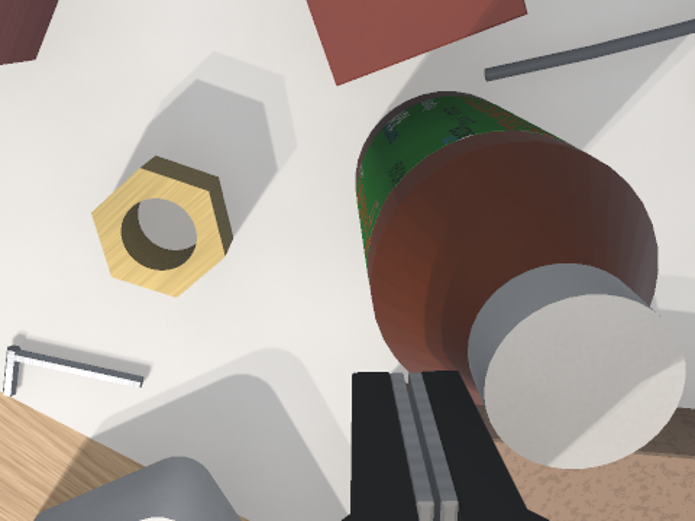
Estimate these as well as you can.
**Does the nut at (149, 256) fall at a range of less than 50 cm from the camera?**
Yep

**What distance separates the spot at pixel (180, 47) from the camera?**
21 cm

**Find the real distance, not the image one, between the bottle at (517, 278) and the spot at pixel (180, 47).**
15 cm

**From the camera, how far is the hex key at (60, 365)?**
25 cm

